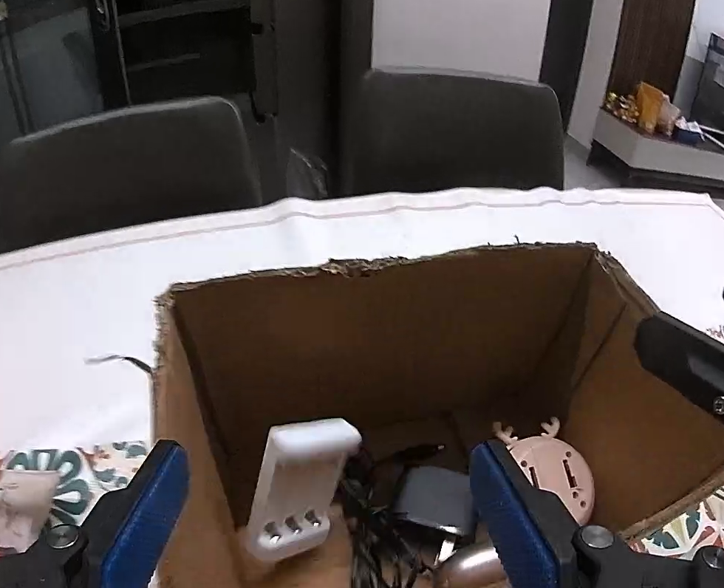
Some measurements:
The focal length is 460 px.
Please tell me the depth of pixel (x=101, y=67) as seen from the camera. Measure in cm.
105.1cm
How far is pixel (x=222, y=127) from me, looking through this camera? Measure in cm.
52.1cm
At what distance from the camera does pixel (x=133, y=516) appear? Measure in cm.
7.4cm
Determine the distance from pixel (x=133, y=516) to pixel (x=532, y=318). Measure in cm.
24.0cm
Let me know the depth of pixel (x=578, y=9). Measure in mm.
2268mm
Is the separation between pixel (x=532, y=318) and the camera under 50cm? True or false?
true
